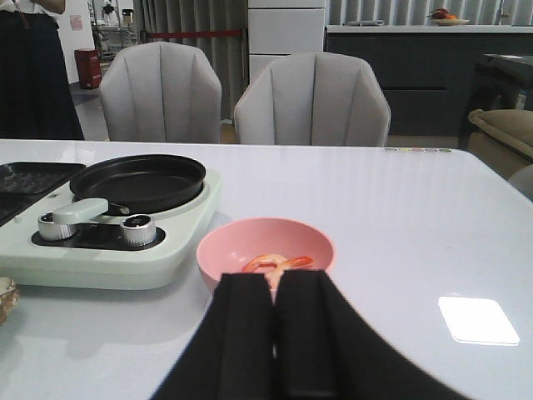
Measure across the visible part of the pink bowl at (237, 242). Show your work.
Real span ~ 13.3 cm
Edge pixels: (198, 261), (327, 236)
Span in the image = sqrt((327 - 198)**2 + (261 - 236)**2) = 131 px
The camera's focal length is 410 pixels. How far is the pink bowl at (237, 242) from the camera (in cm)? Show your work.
Depth = focal length * real span / span in the image = 410 * 13.3 / 131 = 41.6 cm
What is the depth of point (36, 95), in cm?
213.3
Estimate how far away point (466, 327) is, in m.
0.38
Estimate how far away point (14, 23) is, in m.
1.99
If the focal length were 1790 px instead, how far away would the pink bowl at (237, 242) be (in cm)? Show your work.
Depth = focal length * real span / span in the image = 1790 * 13.3 / 131 = 181.7 cm
